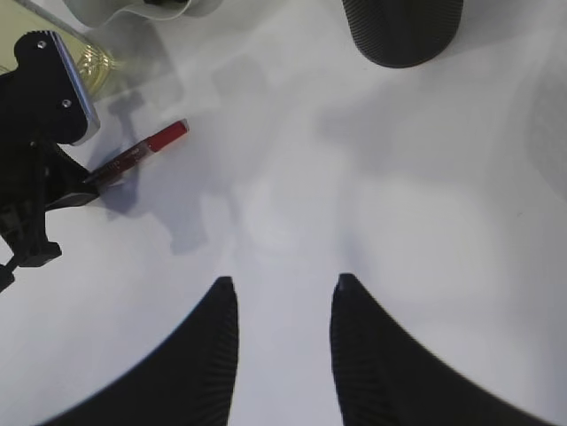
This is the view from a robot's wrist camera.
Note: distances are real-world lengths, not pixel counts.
As the crow flies, point (x=109, y=91) to point (x=527, y=129) is 13.5 in.
distance from point (x=481, y=25) to point (x=97, y=266) is roughly 14.1 in
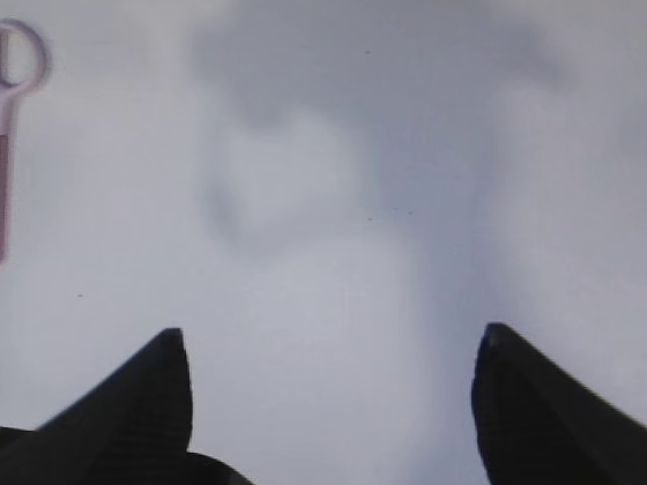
As the crow flies, point (x=90, y=273) to point (x=364, y=281) is 5.6 in.
distance from point (x=88, y=377) to point (x=277, y=214) is roughly 5.3 in
